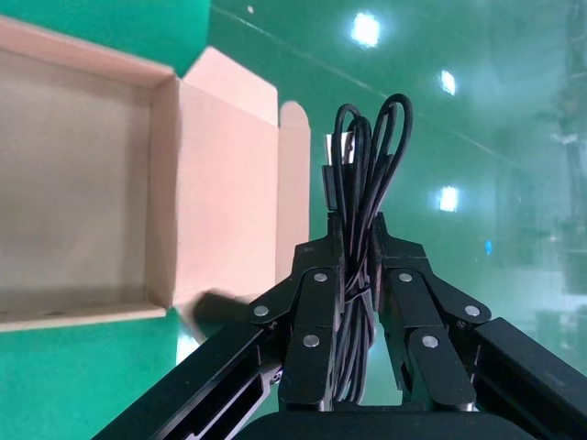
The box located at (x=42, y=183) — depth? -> around 36.5 cm
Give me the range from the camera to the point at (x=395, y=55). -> around 68.6 cm
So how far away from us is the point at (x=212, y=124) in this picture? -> around 43.5 cm
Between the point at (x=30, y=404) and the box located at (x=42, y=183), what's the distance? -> around 18.8 cm
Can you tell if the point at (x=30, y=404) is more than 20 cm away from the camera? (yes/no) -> yes
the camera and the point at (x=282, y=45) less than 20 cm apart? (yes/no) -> no
